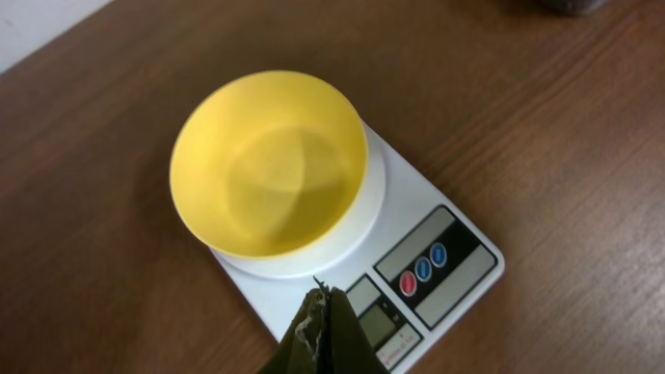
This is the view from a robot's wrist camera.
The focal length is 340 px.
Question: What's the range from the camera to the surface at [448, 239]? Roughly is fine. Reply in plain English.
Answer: From the viewpoint of this photo, the surface at [448, 239] is 23cm away.

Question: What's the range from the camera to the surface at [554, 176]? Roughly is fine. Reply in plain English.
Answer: From the viewpoint of this photo, the surface at [554, 176] is 26cm away.

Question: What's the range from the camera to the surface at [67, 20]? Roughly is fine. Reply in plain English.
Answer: From the viewpoint of this photo, the surface at [67, 20] is 38cm away.

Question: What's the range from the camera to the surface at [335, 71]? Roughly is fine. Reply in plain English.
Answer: From the viewpoint of this photo, the surface at [335, 71] is 32cm away.

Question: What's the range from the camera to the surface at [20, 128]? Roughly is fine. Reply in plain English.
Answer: From the viewpoint of this photo, the surface at [20, 128] is 34cm away.

